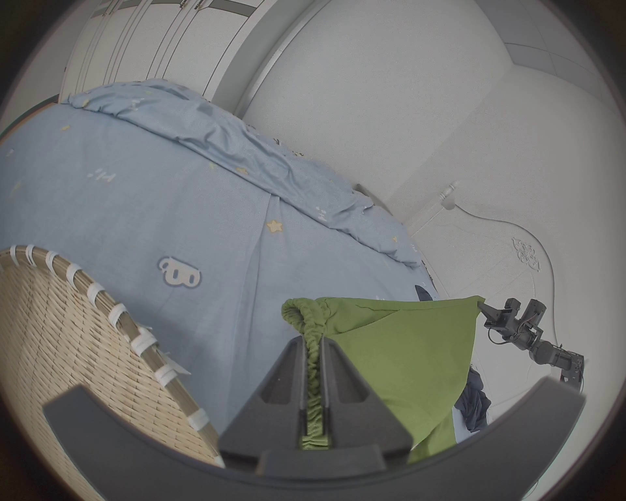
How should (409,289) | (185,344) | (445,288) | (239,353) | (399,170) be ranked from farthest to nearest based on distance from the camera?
(399,170) > (445,288) > (409,289) > (239,353) > (185,344)

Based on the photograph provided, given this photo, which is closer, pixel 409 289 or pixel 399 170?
pixel 409 289

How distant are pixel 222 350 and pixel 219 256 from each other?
0.118 meters

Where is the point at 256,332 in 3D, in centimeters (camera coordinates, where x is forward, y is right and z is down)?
(17.4, -6.3, 9.2)

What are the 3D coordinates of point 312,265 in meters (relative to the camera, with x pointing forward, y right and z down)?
(0.314, -0.001, 0.028)

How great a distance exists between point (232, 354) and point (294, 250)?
20.3 centimetres

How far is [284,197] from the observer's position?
405 millimetres

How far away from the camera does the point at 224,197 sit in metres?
0.282

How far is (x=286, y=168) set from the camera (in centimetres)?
42.5

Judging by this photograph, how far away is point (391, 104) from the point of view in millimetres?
1019

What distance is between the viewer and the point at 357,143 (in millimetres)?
1251

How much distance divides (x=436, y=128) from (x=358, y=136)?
0.793m

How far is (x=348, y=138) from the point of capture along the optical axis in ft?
4.007

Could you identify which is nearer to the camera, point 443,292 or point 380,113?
point 443,292

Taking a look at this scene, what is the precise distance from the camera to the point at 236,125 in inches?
15.22

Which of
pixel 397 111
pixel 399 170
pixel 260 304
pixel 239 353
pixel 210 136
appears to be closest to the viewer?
pixel 239 353

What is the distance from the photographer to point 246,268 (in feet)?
0.724

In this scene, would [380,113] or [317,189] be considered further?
[380,113]

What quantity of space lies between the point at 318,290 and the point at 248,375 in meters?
0.170

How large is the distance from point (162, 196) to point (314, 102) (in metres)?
1.327

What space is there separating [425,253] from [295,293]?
45.05 inches

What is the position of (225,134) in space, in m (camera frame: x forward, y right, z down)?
(0.354, -0.225, -0.299)

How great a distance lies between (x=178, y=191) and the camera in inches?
8.77
